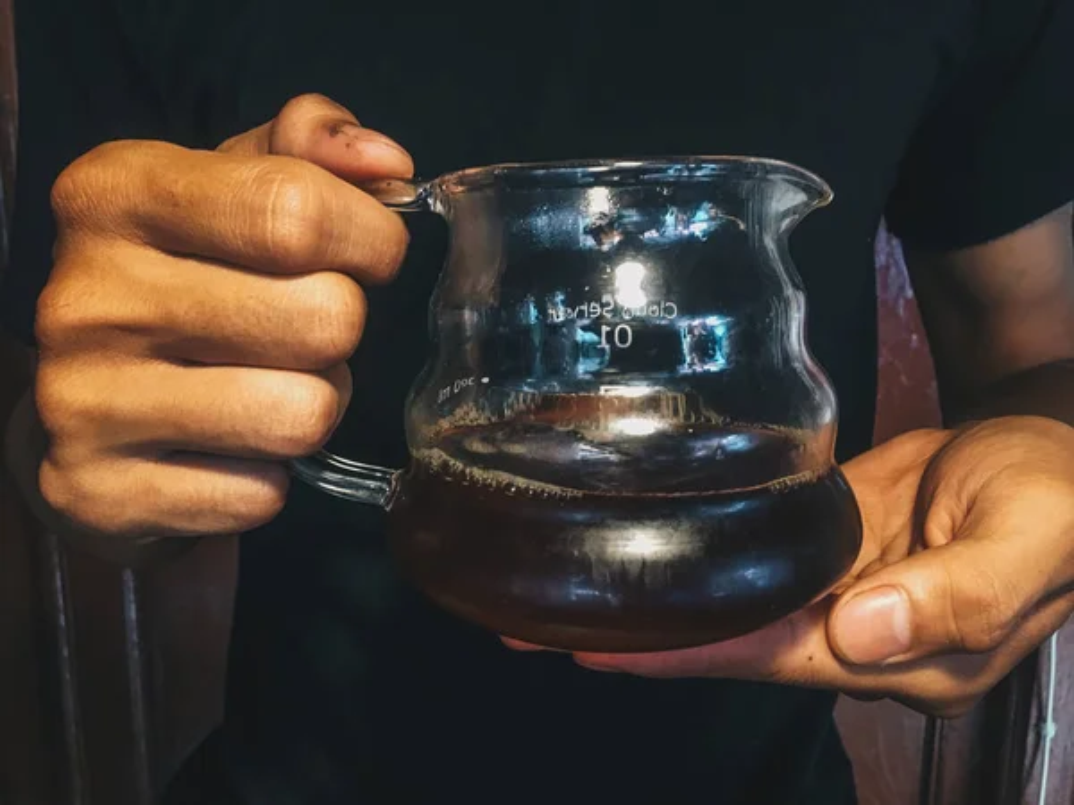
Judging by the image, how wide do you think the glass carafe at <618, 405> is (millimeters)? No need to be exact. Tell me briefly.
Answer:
Looks like 106 mm.
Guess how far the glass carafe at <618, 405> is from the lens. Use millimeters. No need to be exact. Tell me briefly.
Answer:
About 352 mm from the camera.
